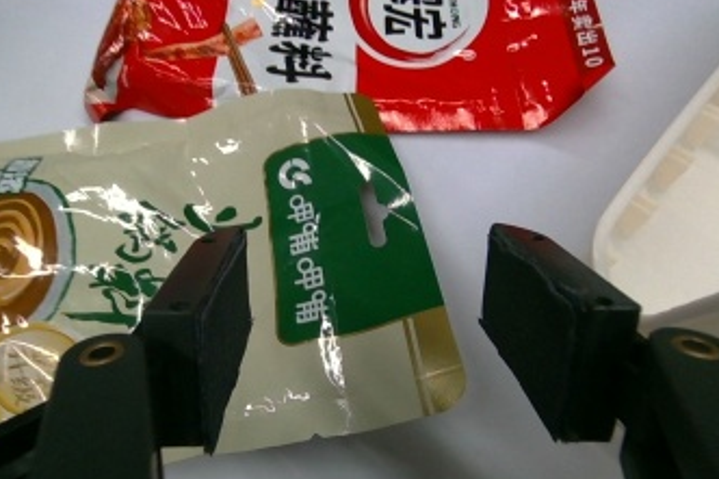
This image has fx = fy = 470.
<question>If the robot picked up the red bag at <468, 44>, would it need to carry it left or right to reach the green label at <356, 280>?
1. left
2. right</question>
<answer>1</answer>
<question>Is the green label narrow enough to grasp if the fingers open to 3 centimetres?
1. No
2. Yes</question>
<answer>1</answer>
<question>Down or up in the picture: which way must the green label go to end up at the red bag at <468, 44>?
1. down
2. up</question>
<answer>2</answer>
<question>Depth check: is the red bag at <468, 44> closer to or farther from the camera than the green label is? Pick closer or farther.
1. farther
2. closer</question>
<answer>1</answer>
